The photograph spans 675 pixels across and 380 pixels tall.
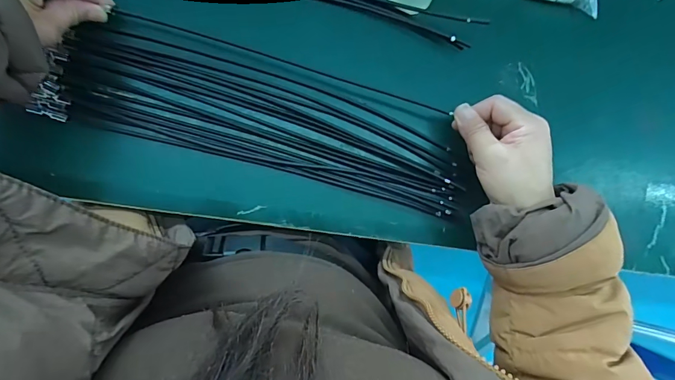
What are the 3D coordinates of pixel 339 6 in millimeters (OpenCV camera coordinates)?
(2, -182, 368)

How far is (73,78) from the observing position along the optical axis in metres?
0.33

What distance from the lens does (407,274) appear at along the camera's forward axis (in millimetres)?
345

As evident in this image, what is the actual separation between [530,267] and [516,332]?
2.39 inches

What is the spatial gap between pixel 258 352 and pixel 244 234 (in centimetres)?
20.9

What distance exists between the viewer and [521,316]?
301mm

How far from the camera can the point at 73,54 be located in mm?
330

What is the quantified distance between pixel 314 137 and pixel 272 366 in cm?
24.6

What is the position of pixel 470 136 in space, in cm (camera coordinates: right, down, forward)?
(11.6, -4.6, 32.3)

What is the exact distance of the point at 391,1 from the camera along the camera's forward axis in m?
0.37

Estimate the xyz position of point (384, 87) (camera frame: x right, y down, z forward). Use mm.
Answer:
(48, -105, 381)

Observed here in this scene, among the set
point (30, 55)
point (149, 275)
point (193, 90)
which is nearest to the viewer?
point (149, 275)

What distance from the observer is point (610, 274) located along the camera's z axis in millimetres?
264

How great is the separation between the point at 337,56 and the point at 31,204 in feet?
0.98

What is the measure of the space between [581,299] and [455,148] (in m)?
0.17

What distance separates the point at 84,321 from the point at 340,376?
0.339 ft

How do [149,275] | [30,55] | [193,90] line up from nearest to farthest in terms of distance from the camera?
[149,275] < [30,55] < [193,90]

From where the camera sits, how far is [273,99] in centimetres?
35.6

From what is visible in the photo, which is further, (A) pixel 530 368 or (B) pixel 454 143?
(B) pixel 454 143

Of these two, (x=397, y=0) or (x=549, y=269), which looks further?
(x=397, y=0)

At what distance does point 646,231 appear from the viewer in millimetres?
397

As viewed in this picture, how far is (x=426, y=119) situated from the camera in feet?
1.20

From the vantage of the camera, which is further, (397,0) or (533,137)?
(397,0)
